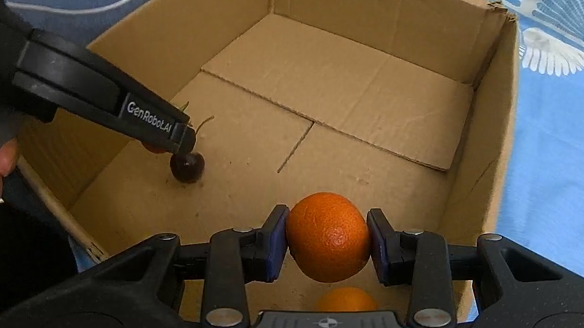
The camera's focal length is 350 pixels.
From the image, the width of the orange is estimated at 2.8 cm.
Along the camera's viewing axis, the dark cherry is 24.7 cm out.
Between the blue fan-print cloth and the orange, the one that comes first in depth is the orange.
